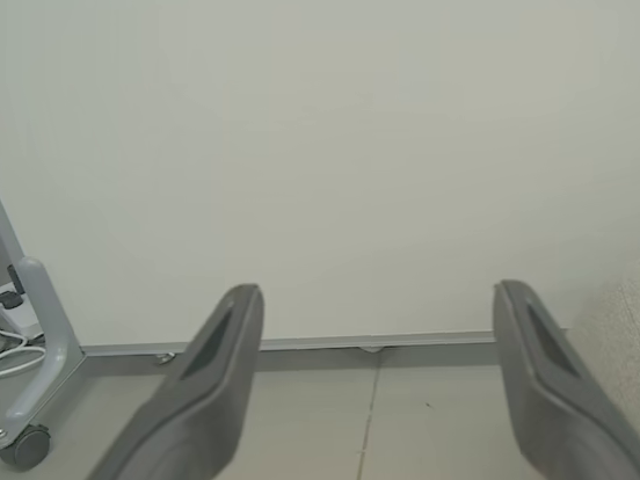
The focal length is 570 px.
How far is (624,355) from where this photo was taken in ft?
1.276

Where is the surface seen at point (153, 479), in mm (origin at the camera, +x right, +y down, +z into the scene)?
(-20, 29, 72)

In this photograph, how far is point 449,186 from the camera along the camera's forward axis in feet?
2.370

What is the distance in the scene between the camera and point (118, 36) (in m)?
0.685

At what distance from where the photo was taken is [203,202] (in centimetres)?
78.4

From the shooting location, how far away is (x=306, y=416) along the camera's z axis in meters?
0.827

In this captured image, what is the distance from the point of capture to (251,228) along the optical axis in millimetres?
796

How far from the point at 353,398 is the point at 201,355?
77.8cm

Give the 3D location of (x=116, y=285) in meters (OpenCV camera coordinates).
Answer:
(-0.299, 0.067, 0.880)

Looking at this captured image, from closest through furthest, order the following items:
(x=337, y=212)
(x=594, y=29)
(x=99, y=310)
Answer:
(x=594, y=29)
(x=337, y=212)
(x=99, y=310)

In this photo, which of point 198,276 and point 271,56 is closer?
point 271,56

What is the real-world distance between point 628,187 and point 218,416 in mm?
728

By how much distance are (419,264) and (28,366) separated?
2.389 ft

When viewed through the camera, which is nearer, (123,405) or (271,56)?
(271,56)

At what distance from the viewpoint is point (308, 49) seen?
2.165ft

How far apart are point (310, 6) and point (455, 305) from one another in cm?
44.8

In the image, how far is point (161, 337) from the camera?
920 millimetres

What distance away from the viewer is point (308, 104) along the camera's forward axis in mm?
694

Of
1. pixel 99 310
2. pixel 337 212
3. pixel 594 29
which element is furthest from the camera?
pixel 99 310

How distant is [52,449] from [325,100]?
0.630 metres

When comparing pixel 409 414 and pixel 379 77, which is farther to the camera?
pixel 409 414

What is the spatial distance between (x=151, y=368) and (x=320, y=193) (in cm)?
46.9

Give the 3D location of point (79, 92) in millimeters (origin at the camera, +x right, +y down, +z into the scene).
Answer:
(-299, -185, 728)
